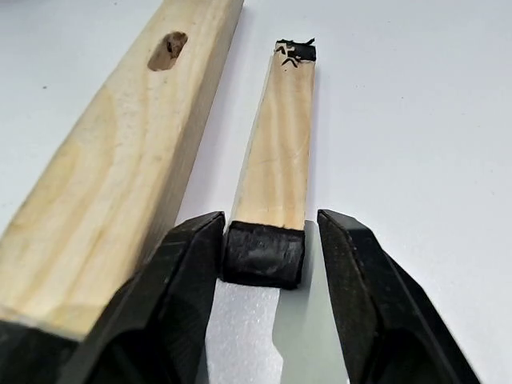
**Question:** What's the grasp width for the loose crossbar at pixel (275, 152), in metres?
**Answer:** 0.028

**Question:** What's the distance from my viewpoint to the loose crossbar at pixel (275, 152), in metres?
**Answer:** 0.106

